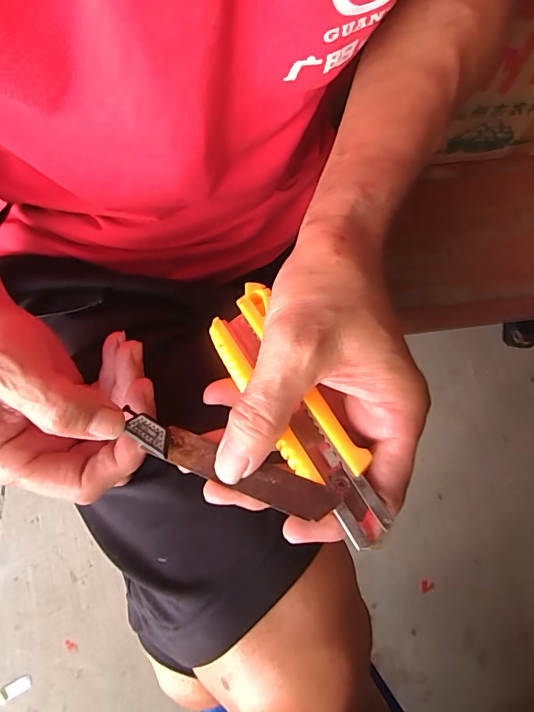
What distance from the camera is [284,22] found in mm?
211

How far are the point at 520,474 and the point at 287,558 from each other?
80.6 centimetres

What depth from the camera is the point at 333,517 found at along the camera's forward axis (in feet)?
0.64

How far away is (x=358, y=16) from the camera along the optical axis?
21.3 centimetres

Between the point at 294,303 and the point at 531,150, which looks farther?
the point at 531,150

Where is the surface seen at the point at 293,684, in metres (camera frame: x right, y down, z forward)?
(0.012, 0.144, 0.201)

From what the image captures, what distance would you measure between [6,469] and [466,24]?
0.34m

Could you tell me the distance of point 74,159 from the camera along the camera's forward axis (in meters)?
0.28

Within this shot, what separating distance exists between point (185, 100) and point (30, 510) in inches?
31.28

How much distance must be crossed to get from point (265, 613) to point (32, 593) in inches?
28.95

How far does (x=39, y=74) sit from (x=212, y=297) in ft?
0.59

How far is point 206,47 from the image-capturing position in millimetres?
204

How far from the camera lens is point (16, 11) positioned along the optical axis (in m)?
0.19

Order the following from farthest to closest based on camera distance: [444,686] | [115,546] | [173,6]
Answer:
[444,686] > [115,546] > [173,6]

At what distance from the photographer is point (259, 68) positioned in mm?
236

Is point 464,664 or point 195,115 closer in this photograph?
point 195,115

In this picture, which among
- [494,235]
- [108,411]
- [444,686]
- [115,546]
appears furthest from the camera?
[444,686]

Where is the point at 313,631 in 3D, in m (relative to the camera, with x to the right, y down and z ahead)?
(0.021, 0.125, 0.209)

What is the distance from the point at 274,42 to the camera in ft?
0.73

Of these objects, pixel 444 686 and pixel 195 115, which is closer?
pixel 195 115

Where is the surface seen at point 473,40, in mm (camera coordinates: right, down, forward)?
(119, -182, 262)

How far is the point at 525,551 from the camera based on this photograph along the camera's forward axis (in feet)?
2.64

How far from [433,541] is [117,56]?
2.865 ft
